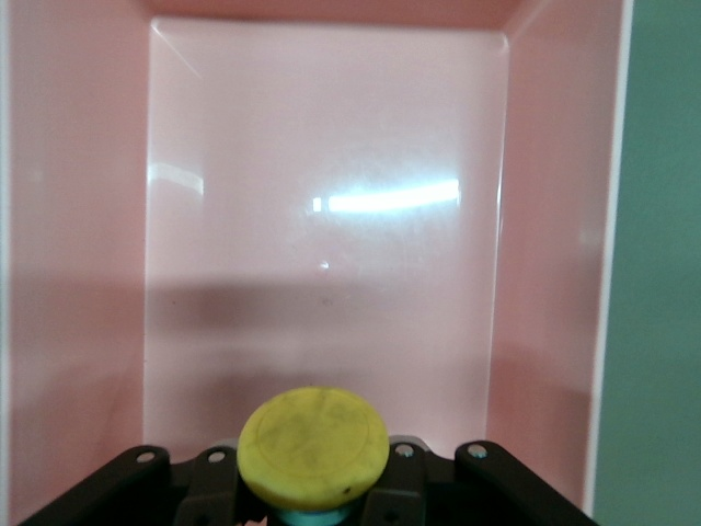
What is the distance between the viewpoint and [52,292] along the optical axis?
19.0 centimetres

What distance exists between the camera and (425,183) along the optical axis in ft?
0.85

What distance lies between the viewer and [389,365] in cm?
26.6

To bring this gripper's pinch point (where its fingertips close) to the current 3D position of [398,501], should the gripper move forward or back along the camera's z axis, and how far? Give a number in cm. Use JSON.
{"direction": "back", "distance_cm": 7.4}

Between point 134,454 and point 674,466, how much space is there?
12.84 inches

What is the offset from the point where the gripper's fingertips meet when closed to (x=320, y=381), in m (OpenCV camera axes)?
(-0.010, 0.014, 0.103)

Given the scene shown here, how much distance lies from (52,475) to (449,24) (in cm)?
31.3

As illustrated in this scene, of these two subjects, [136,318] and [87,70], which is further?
[136,318]

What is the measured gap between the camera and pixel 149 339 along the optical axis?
0.864 feet

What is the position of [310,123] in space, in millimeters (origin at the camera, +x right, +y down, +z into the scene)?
(-26, -86, 256)

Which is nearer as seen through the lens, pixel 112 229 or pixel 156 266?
pixel 112 229

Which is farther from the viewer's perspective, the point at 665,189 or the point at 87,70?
the point at 665,189

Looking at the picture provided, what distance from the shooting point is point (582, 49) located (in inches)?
7.28

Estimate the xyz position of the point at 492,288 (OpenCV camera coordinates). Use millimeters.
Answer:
(86, 15, 262)

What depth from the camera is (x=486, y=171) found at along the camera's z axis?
25.9cm

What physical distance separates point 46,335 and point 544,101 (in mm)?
262

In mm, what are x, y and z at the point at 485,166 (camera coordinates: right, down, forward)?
(81, -61, 259)

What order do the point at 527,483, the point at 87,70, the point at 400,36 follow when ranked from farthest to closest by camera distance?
the point at 400,36 > the point at 87,70 > the point at 527,483

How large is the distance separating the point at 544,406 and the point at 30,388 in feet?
0.76

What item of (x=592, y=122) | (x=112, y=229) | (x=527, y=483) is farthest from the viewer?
(x=112, y=229)

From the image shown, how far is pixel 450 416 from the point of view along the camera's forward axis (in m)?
0.27

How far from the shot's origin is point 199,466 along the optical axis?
0.351 feet

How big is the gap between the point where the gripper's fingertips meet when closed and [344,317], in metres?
0.10

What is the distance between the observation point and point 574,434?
0.18m

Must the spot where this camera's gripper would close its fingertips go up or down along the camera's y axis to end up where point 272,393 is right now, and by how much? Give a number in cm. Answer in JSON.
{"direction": "down", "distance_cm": 2.2}

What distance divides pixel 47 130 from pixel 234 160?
0.10 meters

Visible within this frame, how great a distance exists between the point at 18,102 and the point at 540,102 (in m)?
0.23
